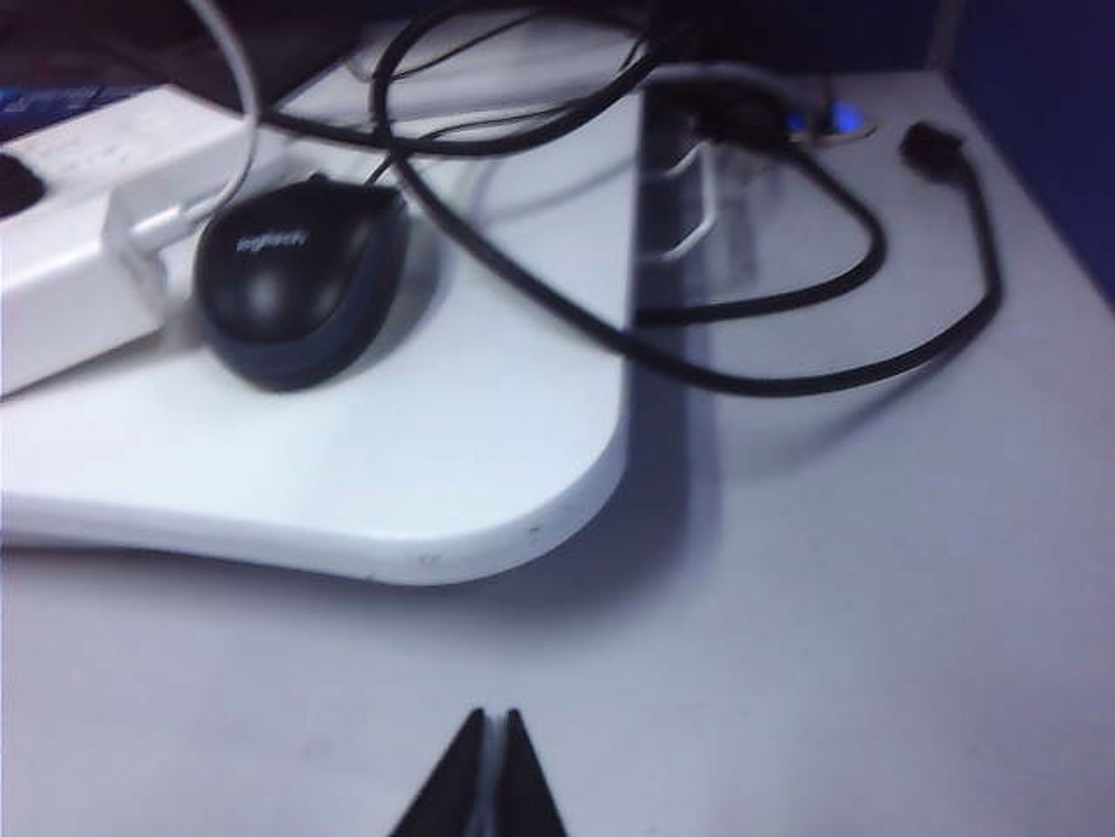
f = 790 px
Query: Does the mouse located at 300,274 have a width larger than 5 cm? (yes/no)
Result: Yes.
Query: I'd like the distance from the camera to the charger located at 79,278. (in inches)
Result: About 8.9 in.
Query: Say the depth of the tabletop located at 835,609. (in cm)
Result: The depth is 22.8 cm.
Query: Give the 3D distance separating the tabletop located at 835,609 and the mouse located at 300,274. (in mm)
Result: I'd say 181 mm.
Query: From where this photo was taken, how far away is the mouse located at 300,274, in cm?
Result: It's about 22.7 cm away.
